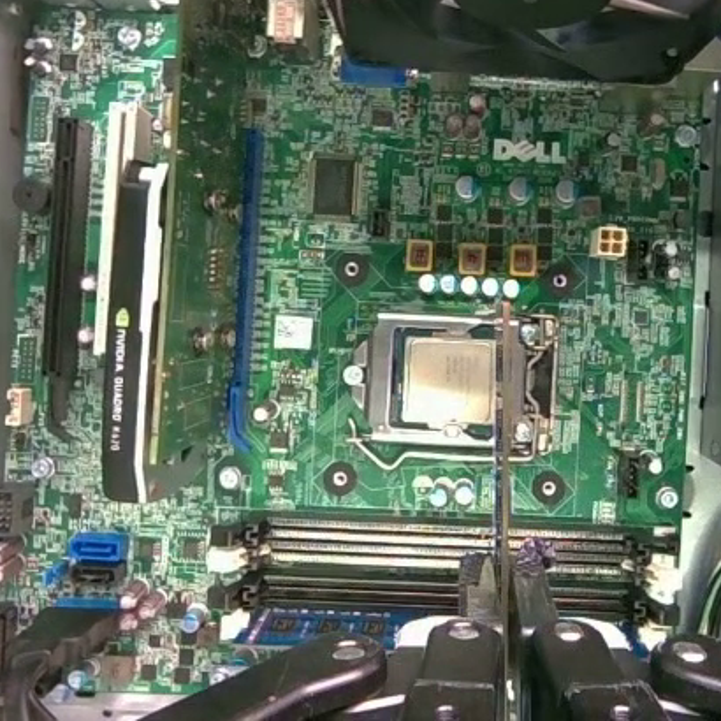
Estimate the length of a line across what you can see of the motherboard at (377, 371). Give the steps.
True size ≈ 24.3 cm
Endpoints: (17, 341), (686, 397)
Size in the image = sqrt((686 - 17)^2 + (397 - 341)^2) = 671 px
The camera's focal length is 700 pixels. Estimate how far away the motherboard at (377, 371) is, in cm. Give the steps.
Distance from the camera = focal length * true size / size in the image = 700 * 24.3 / 671 = 25.4 cm
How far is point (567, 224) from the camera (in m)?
0.255
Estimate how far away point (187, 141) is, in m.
0.186
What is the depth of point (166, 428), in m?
0.183
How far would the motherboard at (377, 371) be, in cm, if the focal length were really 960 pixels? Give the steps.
Distance from the camera = focal length * true size / size in the image = 960 * 24.3 / 671 = 34.8 cm
